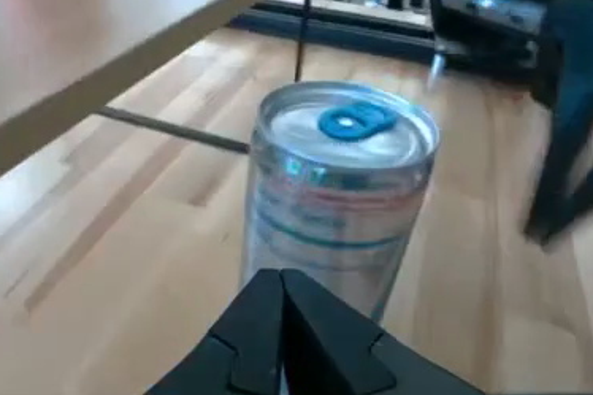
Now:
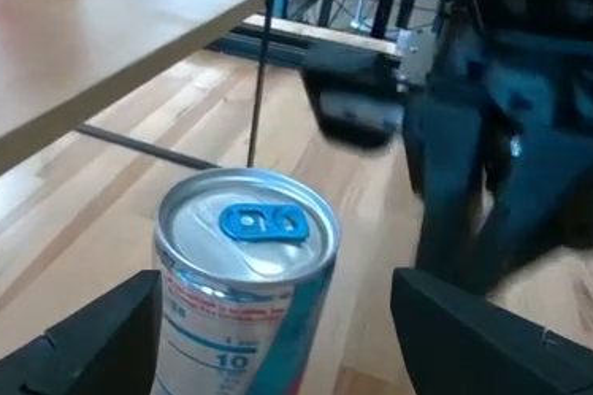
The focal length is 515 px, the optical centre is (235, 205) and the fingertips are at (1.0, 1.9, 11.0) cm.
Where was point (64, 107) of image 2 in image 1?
[100, 72]
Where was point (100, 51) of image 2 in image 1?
[134, 14]
